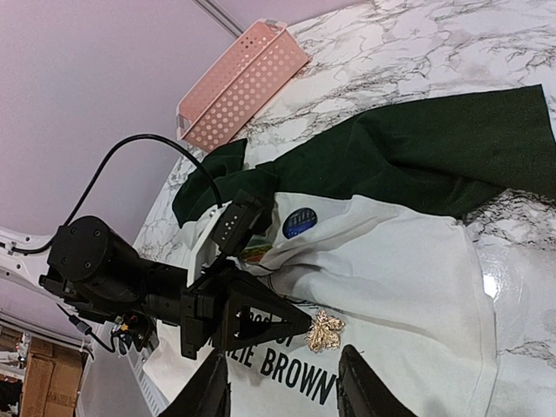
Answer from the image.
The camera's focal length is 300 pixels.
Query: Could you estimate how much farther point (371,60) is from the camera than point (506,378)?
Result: 9.9 inches
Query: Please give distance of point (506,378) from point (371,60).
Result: 16.7 inches
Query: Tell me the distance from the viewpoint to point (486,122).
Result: 8.9 inches
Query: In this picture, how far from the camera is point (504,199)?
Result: 7.8 inches
